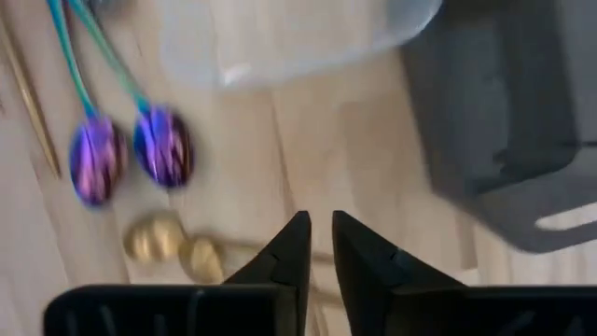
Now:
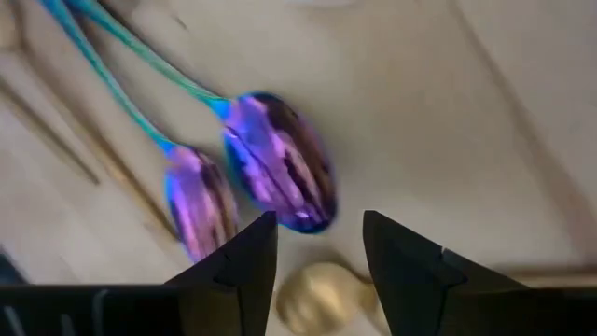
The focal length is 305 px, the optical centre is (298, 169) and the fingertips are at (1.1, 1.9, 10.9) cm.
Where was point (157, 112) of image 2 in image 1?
[92, 85]
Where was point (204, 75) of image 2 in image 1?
[140, 80]
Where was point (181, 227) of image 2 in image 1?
[79, 166]
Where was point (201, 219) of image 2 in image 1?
[99, 165]
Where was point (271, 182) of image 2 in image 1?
[160, 157]
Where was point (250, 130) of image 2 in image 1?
[159, 126]
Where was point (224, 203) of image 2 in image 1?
[119, 158]
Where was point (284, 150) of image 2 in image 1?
[173, 142]
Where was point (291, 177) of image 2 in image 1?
[171, 157]
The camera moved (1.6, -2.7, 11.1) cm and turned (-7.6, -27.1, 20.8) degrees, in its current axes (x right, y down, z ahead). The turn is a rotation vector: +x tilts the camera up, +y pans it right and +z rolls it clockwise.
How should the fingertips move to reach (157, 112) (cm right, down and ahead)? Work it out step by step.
Same point in image 1: (92, 85)
Lens distortion: small
Without the rotation = (92, 85) rotated by (7.6, 27.1, -20.8) degrees = (236, 104)
Parallax in x = 236 - 157 = 79 px
Pixels from centre = 236 - 298 = -62 px
Depth = (focal length * move right - pixels from centre * move ahead) / parallax = (305 * 1.6 - (-62) * 11.1) / 79 = (488 - (-688.2)) / 79 = 1176.2 / 79 = 14.9 cm
Right of the camera = (x - centre x) * depth / focal length = (157 - 298) * 14.9 / 305 = -6.9 cm
Down from the camera = (y - centre y) * depth / focal length = (112 - 169) * 14.9 / 305 = -2.8 cm
Offset = (right, down, depth) - fingertips = (-6.9, -2.8, 14.9) - (1.1, 1.9, 10.9) = (-8.0, -4.7, 4.0) cm
Is that point where the fingertips would close? no
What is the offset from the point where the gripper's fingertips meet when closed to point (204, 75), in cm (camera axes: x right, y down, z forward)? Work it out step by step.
Same point in image 1: (140, 80)
Lens distortion: small
Without the rotation = (140, 80) rotated by (7.6, 27.1, -20.8) degrees = (266, 82)
Parallax in x = 266 - 204 = 62 px
Pixels from centre = 266 - 298 = -32 px
Depth = (focal length * move right - pixels from centre * move ahead) / parallax = (305 * 1.6 - (-32) * 11.1) / 62 = (488 - (-355.2)) / 62 = 843.2 / 62 = 13.6 cm
Right of the camera = (x - centre x) * depth / focal length = (204 - 298) * 13.6 / 305 = -4.2 cm
Down from the camera = (y - centre y) * depth / focal length = (75 - 169) * 13.6 / 305 = -4.2 cm
Offset = (right, down, depth) - fingertips = (-4.2, -4.2, 13.6) - (1.1, 1.9, 10.9) = (-5.3, -6.1, 2.7) cm
Is that point where the fingertips would close? no
